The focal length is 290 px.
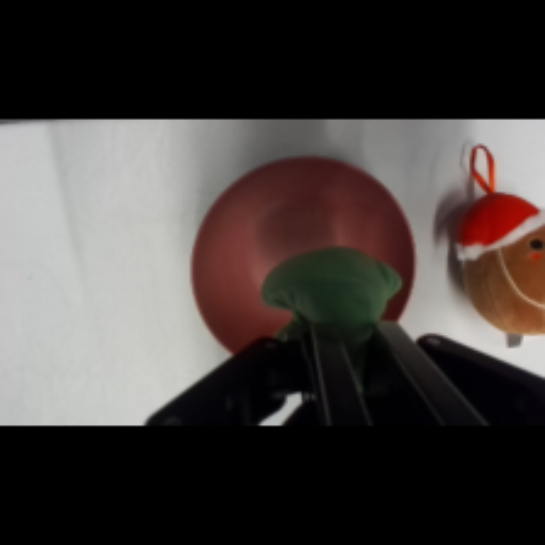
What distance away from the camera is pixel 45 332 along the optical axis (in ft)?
0.959

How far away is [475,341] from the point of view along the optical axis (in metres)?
0.323

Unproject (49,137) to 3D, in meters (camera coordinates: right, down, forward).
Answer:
(-0.192, -0.120, 0.253)

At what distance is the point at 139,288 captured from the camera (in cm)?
28.8

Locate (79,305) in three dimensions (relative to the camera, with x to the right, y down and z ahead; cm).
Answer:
(-19.1, 2.9, 28.8)

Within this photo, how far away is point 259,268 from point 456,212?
20.1cm

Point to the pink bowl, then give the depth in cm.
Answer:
(256, 244), 27.9 cm

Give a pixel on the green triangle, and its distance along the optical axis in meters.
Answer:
[332,288], 0.129 meters

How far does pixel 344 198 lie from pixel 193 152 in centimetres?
14.0

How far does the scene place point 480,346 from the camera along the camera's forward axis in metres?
0.324

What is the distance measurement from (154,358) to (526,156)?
417 millimetres

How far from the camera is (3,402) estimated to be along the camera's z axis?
1.010ft

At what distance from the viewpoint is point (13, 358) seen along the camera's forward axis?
0.975 feet

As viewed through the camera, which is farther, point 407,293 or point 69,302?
point 69,302

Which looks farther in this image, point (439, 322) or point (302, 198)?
point (439, 322)

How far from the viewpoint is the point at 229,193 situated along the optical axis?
0.222 meters

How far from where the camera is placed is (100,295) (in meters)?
0.287

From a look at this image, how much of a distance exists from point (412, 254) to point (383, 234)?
3.1 centimetres

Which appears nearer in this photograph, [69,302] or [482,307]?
[482,307]
